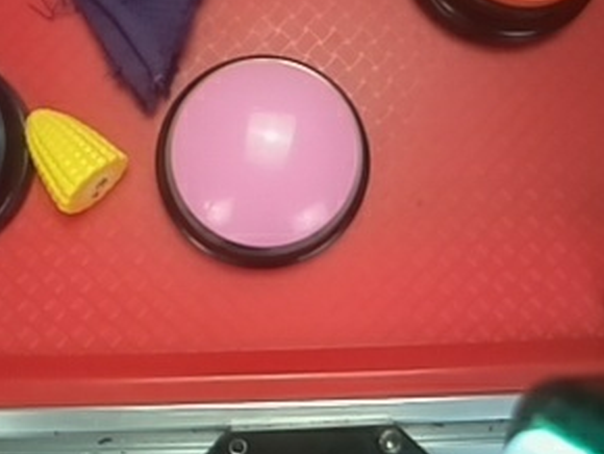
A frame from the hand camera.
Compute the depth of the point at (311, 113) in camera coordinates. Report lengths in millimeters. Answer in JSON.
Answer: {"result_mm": 263}
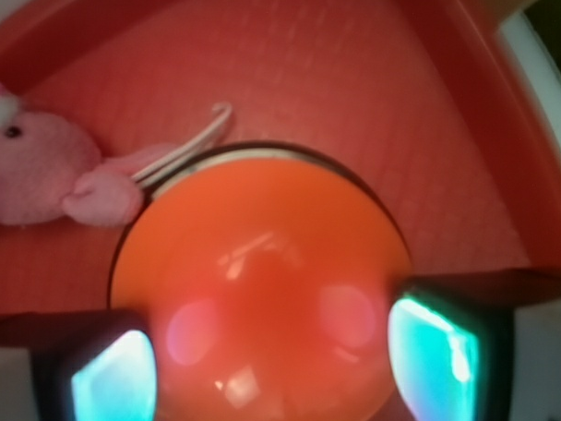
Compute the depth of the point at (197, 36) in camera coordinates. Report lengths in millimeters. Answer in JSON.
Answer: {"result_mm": 99}
